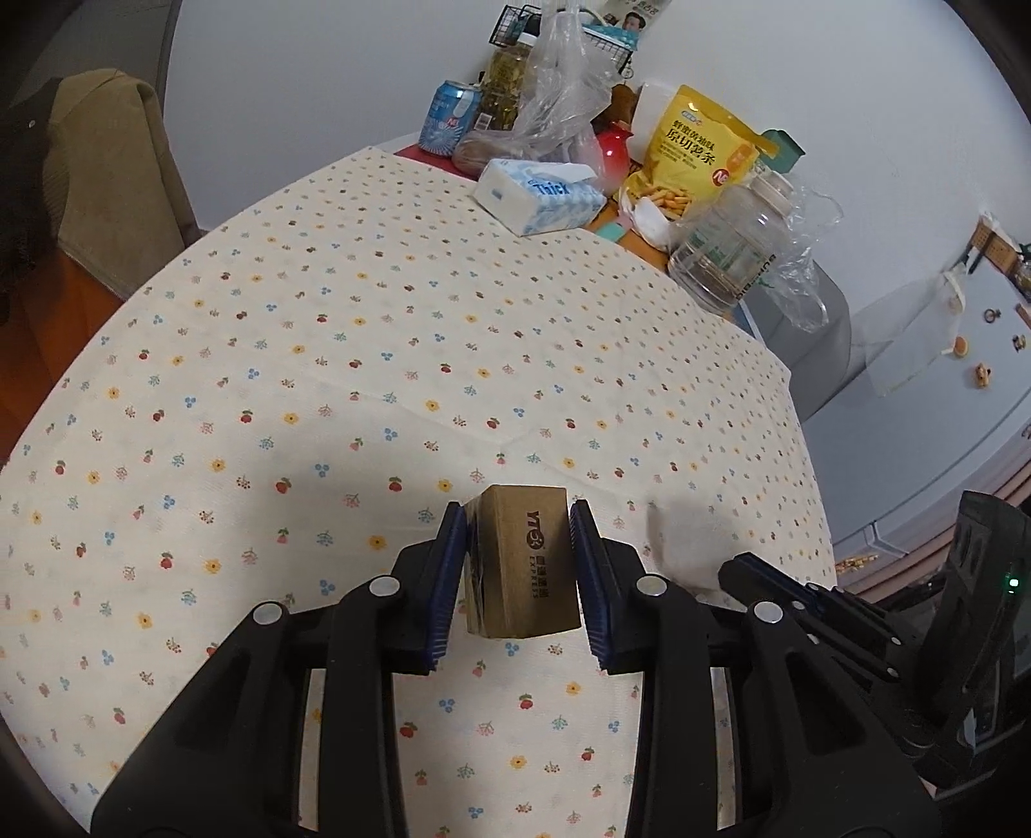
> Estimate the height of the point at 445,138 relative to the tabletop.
around 2.8cm
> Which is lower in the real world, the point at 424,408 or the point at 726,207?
the point at 424,408
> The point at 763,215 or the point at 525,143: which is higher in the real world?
the point at 763,215
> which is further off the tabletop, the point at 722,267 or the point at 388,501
the point at 722,267
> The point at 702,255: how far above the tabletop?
around 5.8cm
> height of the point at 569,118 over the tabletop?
around 11.9cm
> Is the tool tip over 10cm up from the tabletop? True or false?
false
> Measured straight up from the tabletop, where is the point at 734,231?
around 11.6cm
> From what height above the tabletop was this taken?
around 18.1cm
